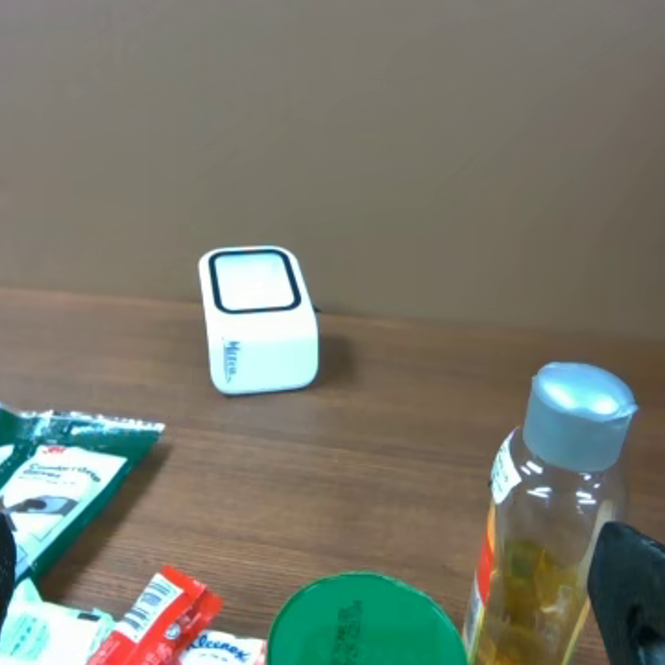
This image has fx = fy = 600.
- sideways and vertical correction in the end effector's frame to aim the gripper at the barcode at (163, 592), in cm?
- Left by 6.2 cm / down by 14.2 cm
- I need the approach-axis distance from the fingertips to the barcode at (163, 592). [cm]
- 11.9 cm
